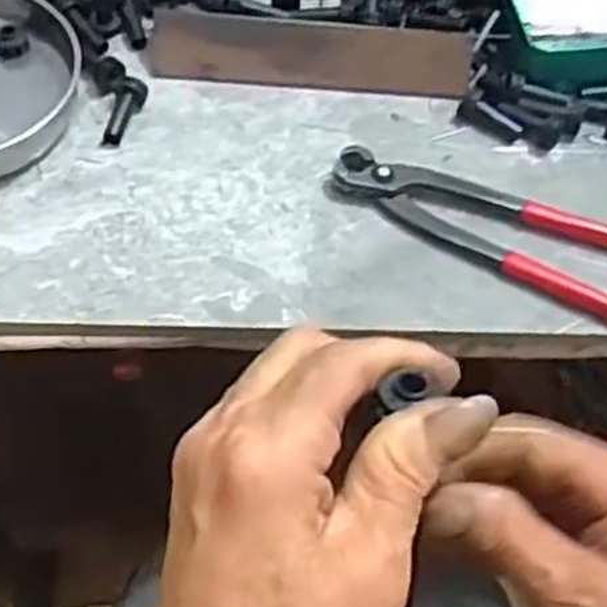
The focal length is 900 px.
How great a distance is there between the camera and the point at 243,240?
0.461 m

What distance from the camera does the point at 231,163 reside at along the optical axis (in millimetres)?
491

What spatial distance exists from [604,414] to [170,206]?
0.991m

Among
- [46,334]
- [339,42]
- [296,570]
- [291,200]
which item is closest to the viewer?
[296,570]

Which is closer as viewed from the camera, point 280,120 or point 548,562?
point 548,562

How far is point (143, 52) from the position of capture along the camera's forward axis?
534mm

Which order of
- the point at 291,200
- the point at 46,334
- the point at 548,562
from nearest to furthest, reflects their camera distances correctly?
the point at 548,562 → the point at 46,334 → the point at 291,200

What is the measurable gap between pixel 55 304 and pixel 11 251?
3.8cm

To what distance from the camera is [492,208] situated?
0.479 meters

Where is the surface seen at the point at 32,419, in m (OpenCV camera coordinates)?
(-0.208, 0.089, 0.692)

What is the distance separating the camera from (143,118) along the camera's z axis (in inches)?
19.71

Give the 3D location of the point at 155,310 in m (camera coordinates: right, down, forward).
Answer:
(-0.071, 0.003, 0.435)

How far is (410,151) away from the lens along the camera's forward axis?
1.671 feet

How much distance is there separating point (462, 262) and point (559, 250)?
52mm

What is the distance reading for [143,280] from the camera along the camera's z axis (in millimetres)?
443

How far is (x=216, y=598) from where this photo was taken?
0.702 ft

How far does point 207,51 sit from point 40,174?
0.120 metres

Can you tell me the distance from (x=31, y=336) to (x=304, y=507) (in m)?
0.252

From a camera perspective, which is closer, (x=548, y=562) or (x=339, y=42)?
(x=548, y=562)

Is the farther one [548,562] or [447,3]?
[447,3]

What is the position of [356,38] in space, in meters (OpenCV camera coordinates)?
(0.031, -0.156, 0.533)

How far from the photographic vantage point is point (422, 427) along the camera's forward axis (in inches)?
9.54

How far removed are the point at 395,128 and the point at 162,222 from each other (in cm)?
14.9
